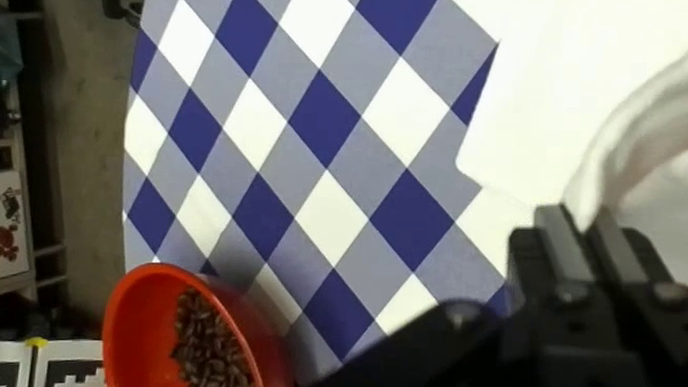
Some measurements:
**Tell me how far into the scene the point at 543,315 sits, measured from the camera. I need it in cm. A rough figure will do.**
12 cm

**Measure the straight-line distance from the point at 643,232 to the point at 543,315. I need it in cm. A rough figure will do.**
5 cm

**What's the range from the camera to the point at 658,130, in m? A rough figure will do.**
0.15 m

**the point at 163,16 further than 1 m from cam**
nope

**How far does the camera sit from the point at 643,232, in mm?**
157 mm

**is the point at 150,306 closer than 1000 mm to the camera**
yep

